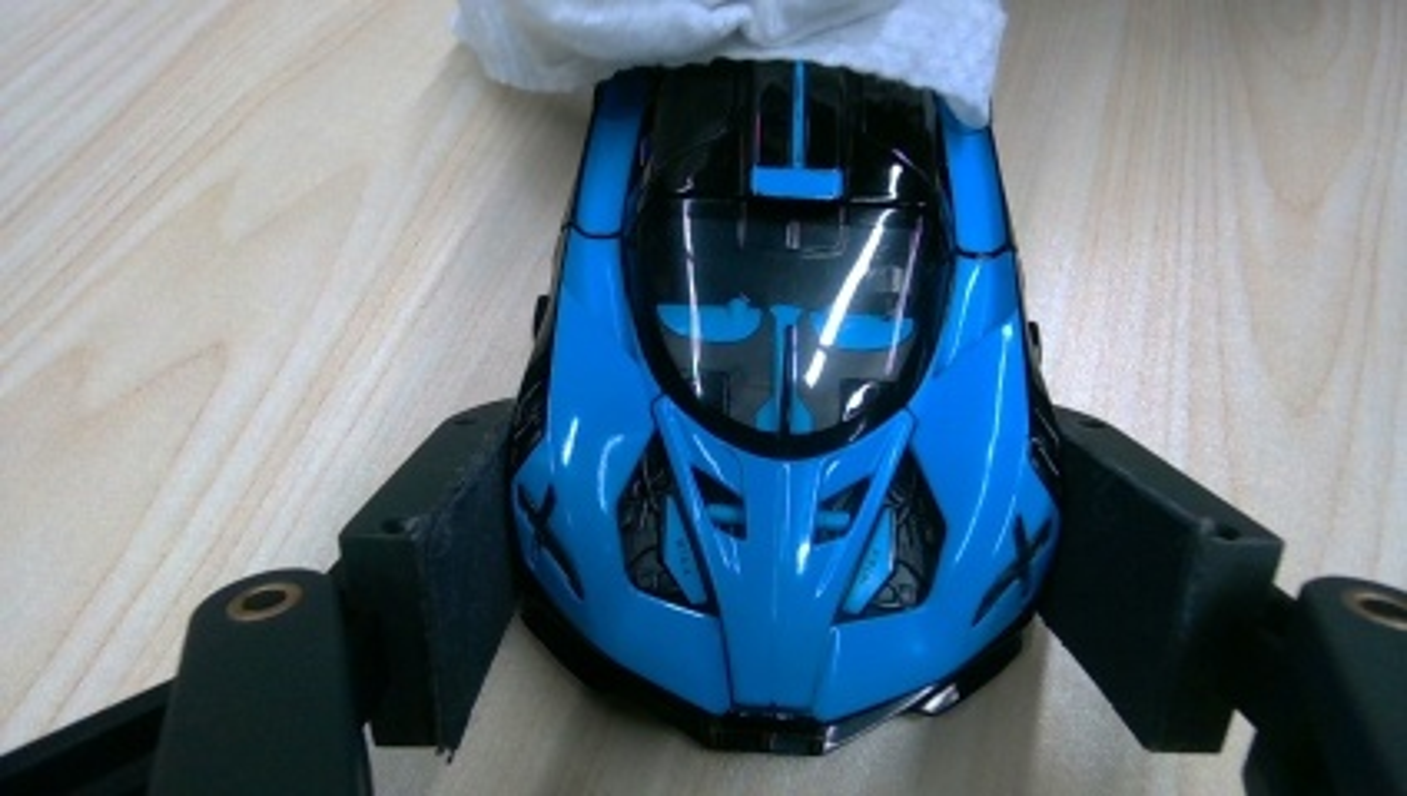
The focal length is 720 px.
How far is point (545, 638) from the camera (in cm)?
8.3
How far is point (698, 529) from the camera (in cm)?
7.4
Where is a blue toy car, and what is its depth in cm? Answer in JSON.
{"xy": [784, 475], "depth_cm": 7.5}
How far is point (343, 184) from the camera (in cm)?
13.4
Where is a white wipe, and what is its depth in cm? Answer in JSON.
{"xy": [555, 44], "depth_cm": 9.5}
